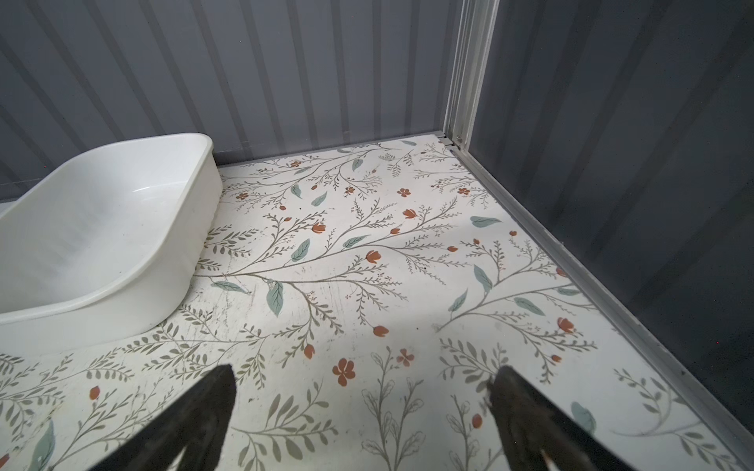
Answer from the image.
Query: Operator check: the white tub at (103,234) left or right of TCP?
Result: From what I can see, left.
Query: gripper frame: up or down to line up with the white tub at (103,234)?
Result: Move down.
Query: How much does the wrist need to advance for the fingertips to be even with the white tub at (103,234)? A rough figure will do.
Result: Something like 0.21m.
